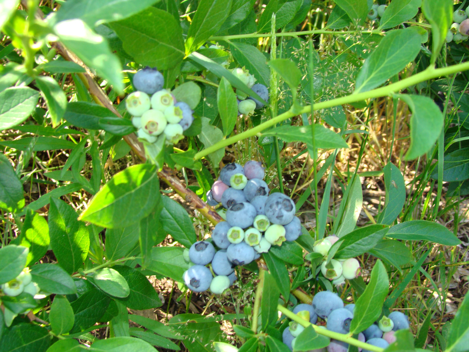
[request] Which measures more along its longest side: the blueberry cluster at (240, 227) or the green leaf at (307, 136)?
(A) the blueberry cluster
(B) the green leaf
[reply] A
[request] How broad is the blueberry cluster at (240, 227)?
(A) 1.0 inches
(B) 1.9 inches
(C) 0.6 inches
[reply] B
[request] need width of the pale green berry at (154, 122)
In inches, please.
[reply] 0.5 inches
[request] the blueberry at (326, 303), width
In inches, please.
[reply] 0.6 inches
